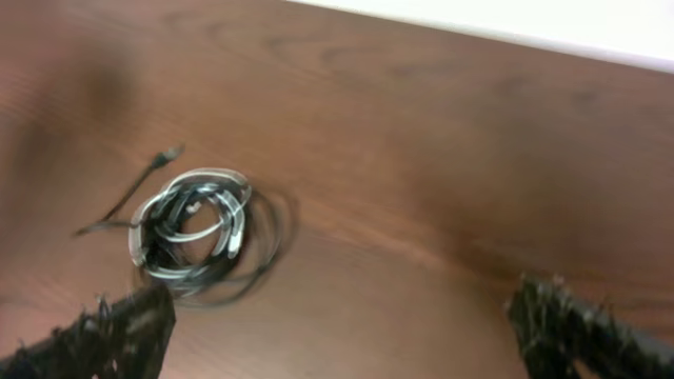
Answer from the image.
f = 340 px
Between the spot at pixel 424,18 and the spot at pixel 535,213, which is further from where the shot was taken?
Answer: The spot at pixel 424,18
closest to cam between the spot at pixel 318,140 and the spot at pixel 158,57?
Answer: The spot at pixel 318,140
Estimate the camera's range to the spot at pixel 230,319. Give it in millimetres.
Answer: Around 341 mm
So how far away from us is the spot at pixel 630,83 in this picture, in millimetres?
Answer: Around 422 mm
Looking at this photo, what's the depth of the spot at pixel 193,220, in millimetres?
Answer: Around 394 mm
